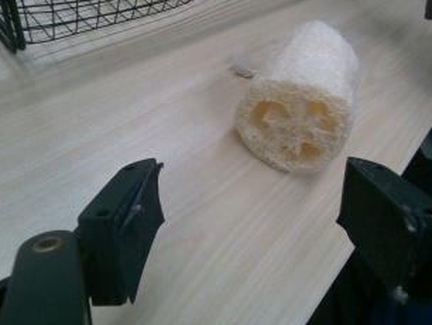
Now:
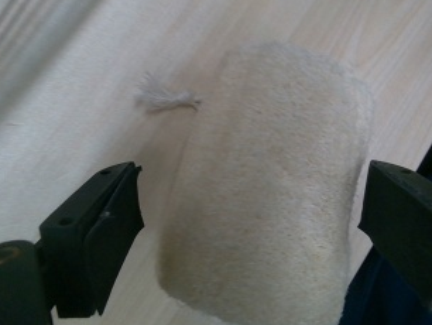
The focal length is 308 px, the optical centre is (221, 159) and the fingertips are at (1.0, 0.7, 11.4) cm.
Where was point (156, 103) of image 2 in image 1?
[240, 68]
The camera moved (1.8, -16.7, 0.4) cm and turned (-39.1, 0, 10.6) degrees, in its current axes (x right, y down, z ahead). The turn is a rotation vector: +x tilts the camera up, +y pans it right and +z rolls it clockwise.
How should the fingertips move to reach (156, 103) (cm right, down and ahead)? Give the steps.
Same point in image 1: (240, 68)
Lens distortion: small
With the camera's turn undone = (240, 68) rotated by (39.1, 0, -10.6) degrees = (195, -293)
Parallax in y = -293 - 103 = -396 px
Pixels from centre = -293 - 159 = -452 px
Depth = (focal length · move down - pixels from centre · move ahead) / parallax = (308 · (-16.7) - (-452) · 0.4) / (-396) = (-5143.6 - (-180.8)) / (-396) = -4962.8 / (-396) = 12.5 cm
Right of the camera = (x - centre x) · depth / focal length = (156 - 221) · 12.5 / 308 = -2.6 cm
Down from the camera = (y - centre y) · depth / focal length = (103 - 159) · 12.5 / 308 = -2.3 cm
From the fingertips = (right, down, depth) - fingertips = (-2.6, -2.3, 12.5) - (1.0, 0.7, 11.4) = (-3.6, -3.0, 1.1) cm
Between the fingers? no
